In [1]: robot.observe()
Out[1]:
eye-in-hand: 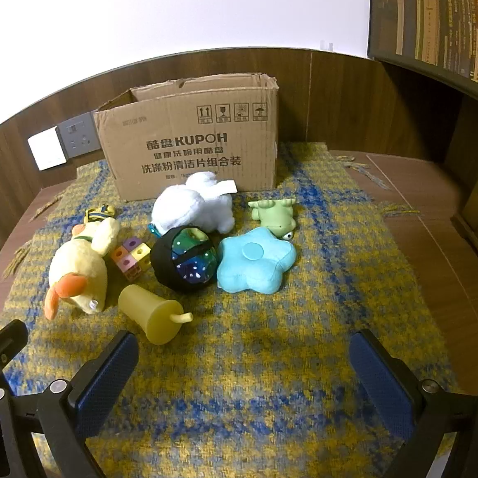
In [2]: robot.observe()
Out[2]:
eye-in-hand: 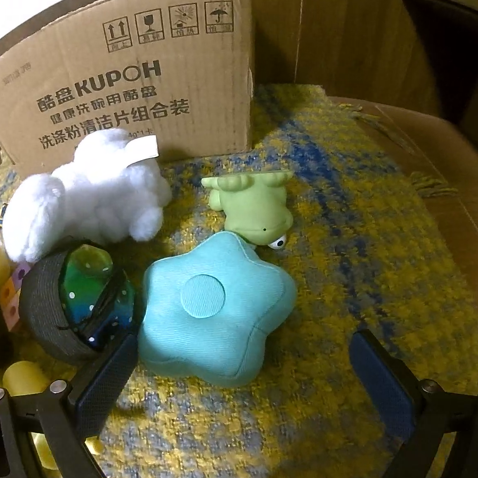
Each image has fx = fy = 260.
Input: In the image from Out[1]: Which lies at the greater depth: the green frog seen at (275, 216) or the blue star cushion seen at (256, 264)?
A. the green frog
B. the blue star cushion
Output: A.
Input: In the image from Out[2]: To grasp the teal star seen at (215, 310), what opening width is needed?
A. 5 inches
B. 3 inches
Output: B.
